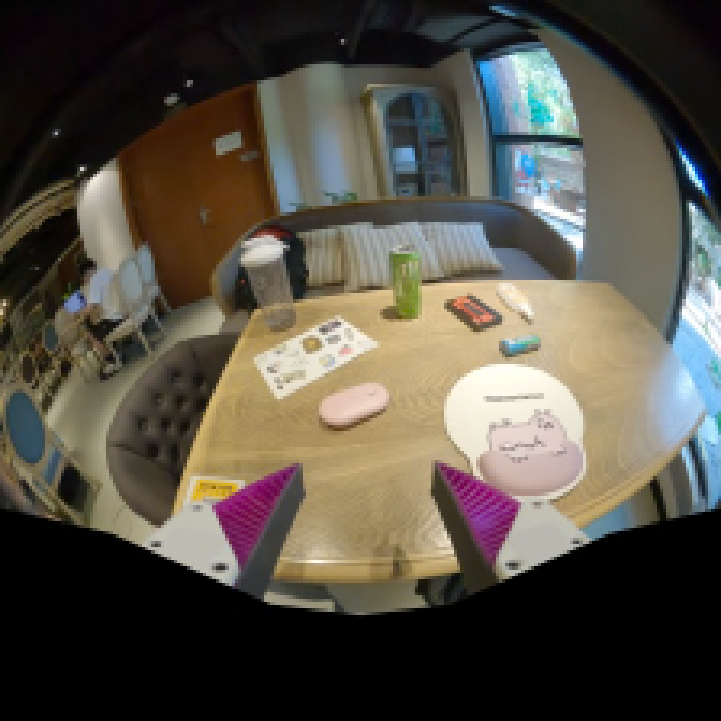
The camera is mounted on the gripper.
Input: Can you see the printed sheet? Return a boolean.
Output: True
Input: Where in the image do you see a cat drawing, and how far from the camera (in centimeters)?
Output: column 516, row 429, 34cm
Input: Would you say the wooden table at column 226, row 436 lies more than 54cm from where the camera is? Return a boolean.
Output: False
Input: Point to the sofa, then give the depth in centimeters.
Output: column 387, row 210, 143cm
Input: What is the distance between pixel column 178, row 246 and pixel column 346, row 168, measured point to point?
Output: 210cm.
